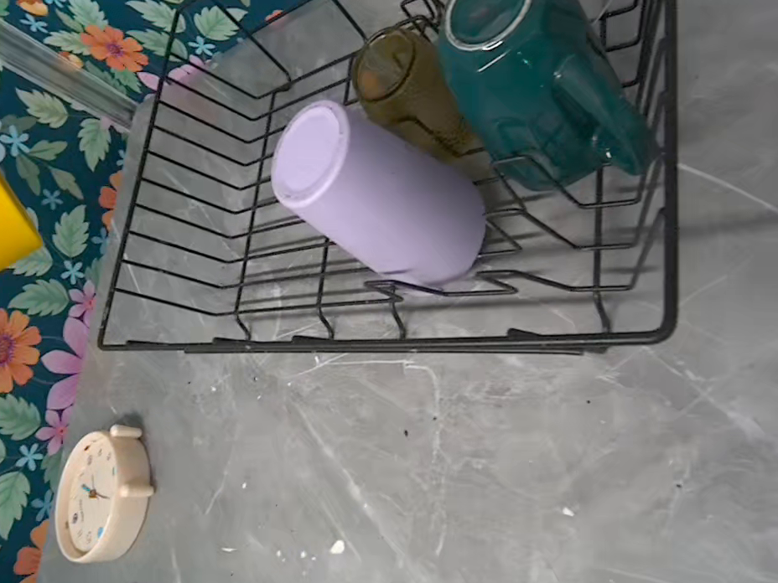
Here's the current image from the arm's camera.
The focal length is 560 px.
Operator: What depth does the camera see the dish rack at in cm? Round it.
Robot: Its depth is about 60 cm.
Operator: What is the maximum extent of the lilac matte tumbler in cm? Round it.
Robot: It's about 14 cm long.
